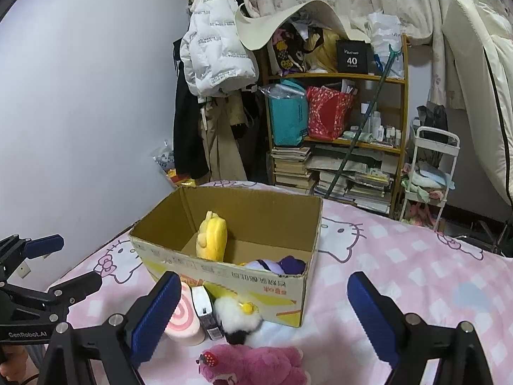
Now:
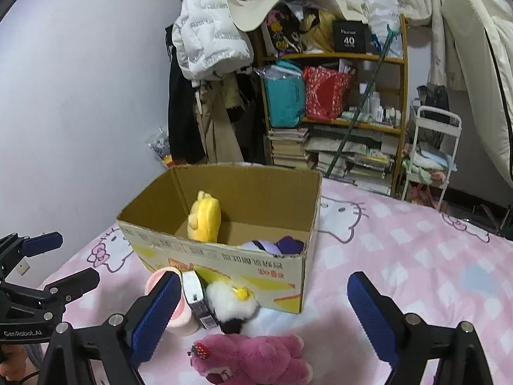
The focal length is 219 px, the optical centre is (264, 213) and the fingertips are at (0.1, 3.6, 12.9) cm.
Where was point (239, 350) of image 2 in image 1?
[244, 358]
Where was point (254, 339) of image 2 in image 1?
[257, 349]
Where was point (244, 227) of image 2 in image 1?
[248, 245]
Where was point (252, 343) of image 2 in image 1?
[256, 352]
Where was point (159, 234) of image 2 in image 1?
[172, 251]
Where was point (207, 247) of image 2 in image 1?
[218, 266]
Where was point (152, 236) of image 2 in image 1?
[165, 253]
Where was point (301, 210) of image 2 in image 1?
[303, 232]
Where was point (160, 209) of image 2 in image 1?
[170, 227]
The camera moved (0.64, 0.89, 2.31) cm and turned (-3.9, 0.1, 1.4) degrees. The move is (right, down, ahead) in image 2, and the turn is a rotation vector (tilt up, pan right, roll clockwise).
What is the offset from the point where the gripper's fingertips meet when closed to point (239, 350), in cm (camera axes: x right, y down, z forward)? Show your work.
In image 1: (244, 358)
Lens distortion: too large to triangulate
Estimated depth ≈ 17.3 cm
Right of the camera ≈ -2.3 cm
Down from the camera ≈ 12.7 cm
Offset = (right, down, depth) − fingertips = (-2.3, 12.7, 17.3) − (0.1, 3.6, 12.9) = (-2.4, 9.1, 4.4) cm
Between the fingers? no
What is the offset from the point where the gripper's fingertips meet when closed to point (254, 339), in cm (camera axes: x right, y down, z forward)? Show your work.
In image 1: (257, 349)
Lens distortion: too large to triangulate
Estimated depth ≈ 18.6 cm
Right of the camera ≈ -0.9 cm
Down from the camera ≈ 12.2 cm
Offset = (right, down, depth) − fingertips = (-0.9, 12.2, 18.6) − (0.1, 3.6, 12.9) = (-1.0, 8.6, 5.7) cm
Between the fingers? no
